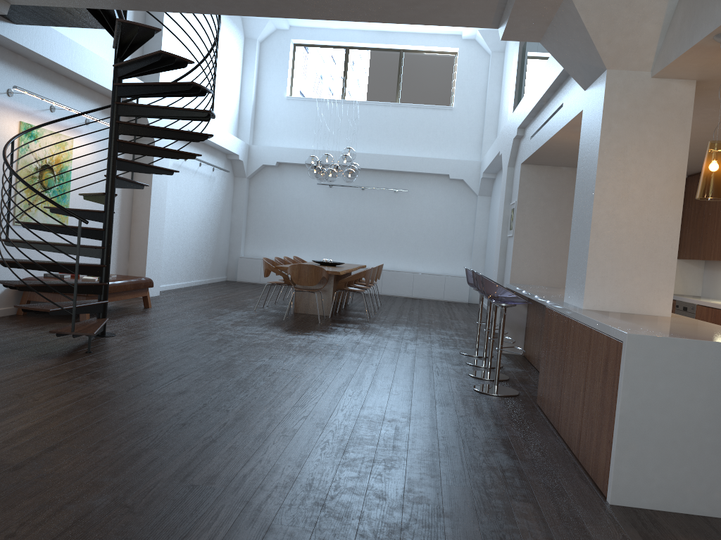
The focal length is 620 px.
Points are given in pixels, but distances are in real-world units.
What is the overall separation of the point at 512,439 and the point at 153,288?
7891 millimetres

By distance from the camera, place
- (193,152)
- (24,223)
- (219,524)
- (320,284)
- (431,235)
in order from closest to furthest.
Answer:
(219,524) < (24,223) < (320,284) < (193,152) < (431,235)

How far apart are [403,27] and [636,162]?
11.5 m

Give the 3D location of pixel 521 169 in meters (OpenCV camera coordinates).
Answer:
(2.27, -1.43, 8.82)

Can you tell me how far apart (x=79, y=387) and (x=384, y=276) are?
10703 millimetres

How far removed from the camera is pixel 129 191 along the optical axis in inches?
393

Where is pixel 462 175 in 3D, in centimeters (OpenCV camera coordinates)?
(240, -223, 1470)

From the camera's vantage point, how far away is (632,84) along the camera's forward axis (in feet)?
14.2

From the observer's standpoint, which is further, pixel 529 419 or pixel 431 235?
pixel 431 235

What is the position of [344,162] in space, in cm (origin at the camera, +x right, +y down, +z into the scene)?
(-25, -169, 977)

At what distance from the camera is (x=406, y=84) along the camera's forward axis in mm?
15403

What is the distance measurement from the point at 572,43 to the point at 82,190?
6.80 metres

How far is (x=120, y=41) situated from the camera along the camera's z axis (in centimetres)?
611

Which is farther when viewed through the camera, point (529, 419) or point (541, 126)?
point (541, 126)

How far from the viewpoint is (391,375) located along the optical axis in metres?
5.77

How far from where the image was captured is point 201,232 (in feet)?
43.9

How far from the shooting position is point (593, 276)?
4398mm

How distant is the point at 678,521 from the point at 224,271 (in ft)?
43.1

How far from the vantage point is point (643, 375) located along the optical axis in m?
3.06

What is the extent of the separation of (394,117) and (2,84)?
9677 millimetres

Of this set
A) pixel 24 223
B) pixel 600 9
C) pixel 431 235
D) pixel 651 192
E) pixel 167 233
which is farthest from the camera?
pixel 431 235

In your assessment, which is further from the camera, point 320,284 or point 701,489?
point 320,284

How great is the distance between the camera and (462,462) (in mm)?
3541
